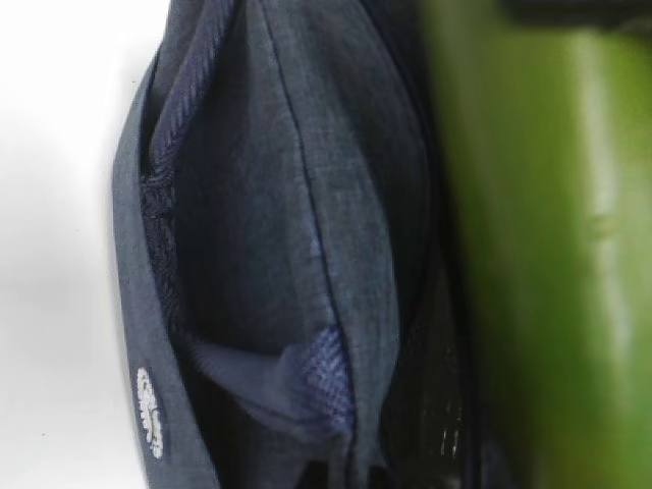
please estimate depth for the spot at (6, 66)
Report lengths in millimeters. Tell me briefly. -> Looking through the camera, the spot at (6, 66) is about 239 millimeters away.
What's the range from the camera to the spot at (58, 285) (millimeters)? Tell me briefly. -> The distance from the camera to the spot at (58, 285) is 232 millimeters.
Give me the direct distance from the spot at (32, 99) to the spot at (22, 320). Report lengths in millimeters. Tell me briefly. -> Measured in 3D, the distance from the spot at (32, 99) to the spot at (22, 320) is 103 millimeters.
Depth of the spot at (22, 320) from the viewer (millimeters)? Tell me briefly. -> The spot at (22, 320) sits 227 millimeters from the camera.
What's the depth of the spot at (40, 257) in this frame (millimeters)? Tell me briefly. -> The spot at (40, 257) appears at a camera distance of 231 millimeters.
How far does the spot at (92, 215) sit from the spot at (40, 257) (millimeters)? Tell me briefly. -> The spot at (40, 257) and the spot at (92, 215) are 29 millimeters apart.
